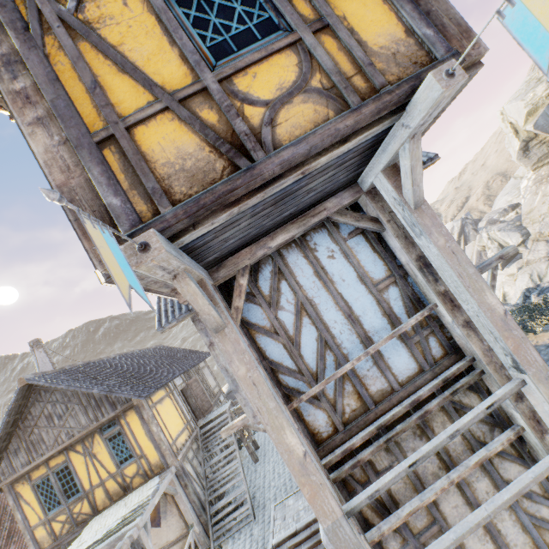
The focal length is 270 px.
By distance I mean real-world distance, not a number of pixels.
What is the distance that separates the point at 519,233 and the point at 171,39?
3975cm

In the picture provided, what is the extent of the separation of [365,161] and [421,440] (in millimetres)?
3851

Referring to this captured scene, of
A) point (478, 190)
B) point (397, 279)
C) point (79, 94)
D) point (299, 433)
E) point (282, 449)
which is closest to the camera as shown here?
point (79, 94)

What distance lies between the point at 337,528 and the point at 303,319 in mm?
2289

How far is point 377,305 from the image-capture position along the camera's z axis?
13.4 feet

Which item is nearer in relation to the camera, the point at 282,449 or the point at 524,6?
the point at 524,6

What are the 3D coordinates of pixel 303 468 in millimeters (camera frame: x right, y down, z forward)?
(295, 1996, 2820)

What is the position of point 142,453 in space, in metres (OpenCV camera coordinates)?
(-5.20, 7.06, 10.84)

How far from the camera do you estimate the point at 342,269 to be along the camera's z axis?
4.16 meters

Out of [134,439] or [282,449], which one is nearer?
[282,449]

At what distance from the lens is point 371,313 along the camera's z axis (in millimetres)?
4074

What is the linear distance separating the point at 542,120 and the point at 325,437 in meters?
39.2

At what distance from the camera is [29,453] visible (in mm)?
10523

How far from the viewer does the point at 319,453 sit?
3.71 m

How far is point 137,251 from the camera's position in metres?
1.90

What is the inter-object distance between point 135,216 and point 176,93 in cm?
116

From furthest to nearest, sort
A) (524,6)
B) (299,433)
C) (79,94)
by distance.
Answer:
(299,433), (79,94), (524,6)

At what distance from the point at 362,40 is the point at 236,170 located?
1758 mm

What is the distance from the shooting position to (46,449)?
10562 mm

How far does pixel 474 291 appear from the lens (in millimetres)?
3164

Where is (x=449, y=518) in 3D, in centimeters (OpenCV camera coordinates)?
(235, 327, 367)

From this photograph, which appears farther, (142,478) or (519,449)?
(142,478)

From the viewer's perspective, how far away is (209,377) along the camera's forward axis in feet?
69.4
